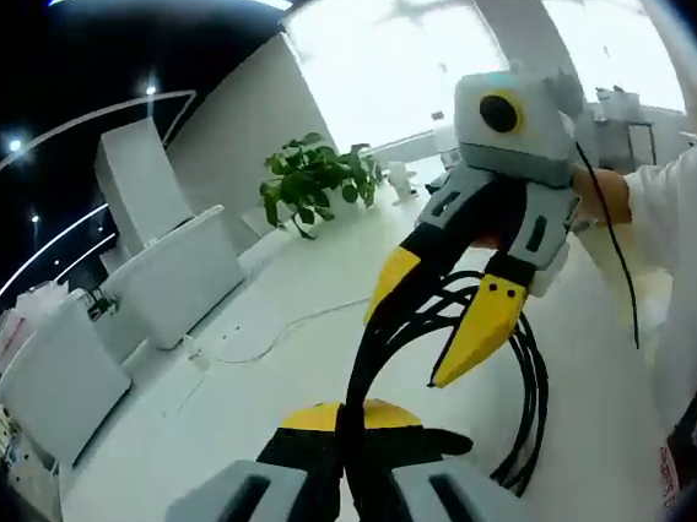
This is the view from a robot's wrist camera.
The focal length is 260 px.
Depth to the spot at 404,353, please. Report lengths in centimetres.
25.7 centimetres
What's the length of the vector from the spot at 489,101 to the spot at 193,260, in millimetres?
688 millimetres
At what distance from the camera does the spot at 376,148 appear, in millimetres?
2247 millimetres
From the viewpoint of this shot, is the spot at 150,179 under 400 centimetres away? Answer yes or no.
yes
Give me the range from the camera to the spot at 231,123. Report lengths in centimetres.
267.4 centimetres
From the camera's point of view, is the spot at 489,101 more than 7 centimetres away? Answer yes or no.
yes
